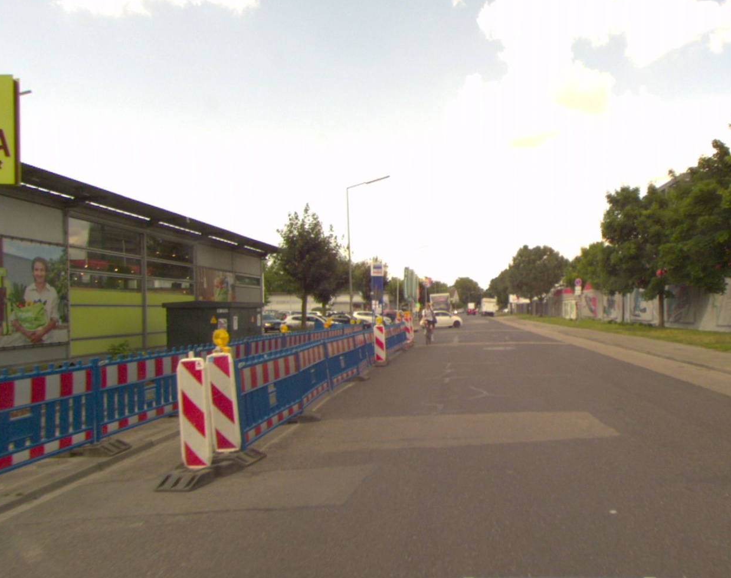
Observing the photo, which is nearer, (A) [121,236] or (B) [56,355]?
(B) [56,355]

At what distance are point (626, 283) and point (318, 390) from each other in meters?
25.6

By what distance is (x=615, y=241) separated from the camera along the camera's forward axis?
96.3 ft

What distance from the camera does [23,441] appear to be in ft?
27.6

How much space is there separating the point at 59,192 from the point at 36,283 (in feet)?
8.07

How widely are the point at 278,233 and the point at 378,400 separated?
1955 centimetres

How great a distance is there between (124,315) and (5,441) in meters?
12.0

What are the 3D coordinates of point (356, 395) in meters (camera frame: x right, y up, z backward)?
(-0.06, -2.16, -11.02)

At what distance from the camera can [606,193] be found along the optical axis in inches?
1208

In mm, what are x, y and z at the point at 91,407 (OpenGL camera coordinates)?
(-3059, -1393, -6962)

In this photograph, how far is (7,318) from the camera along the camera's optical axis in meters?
15.2

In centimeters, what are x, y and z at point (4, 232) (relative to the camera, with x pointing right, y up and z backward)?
(-857, 134, -1537)

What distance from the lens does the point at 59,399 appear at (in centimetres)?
647

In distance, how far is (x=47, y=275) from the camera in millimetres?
16540

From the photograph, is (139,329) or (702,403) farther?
(139,329)

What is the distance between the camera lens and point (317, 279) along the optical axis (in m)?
28.6

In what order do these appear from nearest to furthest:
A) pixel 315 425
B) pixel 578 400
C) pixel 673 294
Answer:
1. pixel 315 425
2. pixel 578 400
3. pixel 673 294

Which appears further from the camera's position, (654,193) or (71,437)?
(654,193)

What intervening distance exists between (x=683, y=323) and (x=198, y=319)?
27133 millimetres

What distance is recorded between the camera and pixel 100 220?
1879 cm

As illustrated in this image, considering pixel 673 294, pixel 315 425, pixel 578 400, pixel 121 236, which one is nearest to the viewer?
pixel 315 425

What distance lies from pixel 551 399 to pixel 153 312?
16465 millimetres

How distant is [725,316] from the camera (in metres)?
24.7
